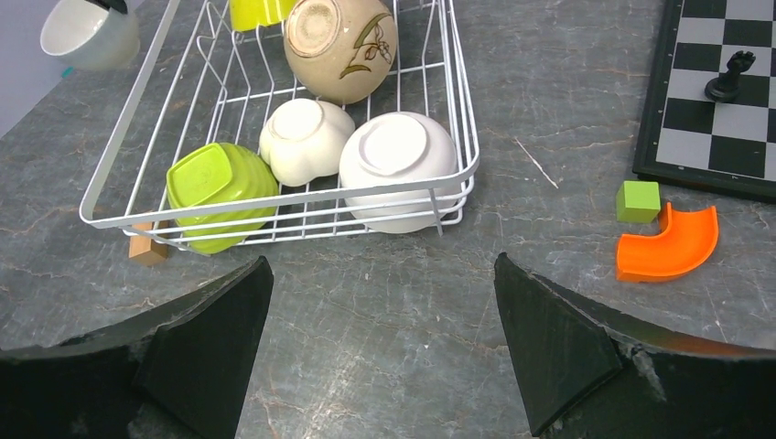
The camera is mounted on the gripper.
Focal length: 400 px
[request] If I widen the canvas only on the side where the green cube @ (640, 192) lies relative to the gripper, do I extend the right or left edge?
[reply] right
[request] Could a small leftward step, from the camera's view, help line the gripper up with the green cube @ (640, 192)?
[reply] no
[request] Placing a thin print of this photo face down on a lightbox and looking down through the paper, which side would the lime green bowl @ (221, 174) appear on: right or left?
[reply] right
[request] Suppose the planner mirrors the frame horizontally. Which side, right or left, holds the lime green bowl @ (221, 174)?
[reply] right
